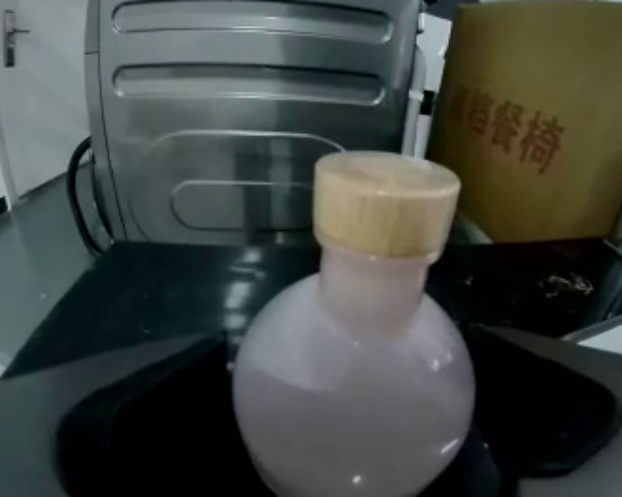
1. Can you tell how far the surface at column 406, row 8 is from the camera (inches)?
Estimated at 11.7 in.
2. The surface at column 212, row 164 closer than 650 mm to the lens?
yes
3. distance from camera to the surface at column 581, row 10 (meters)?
0.194 m.
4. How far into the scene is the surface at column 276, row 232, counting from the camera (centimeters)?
Its depth is about 49.4 cm.
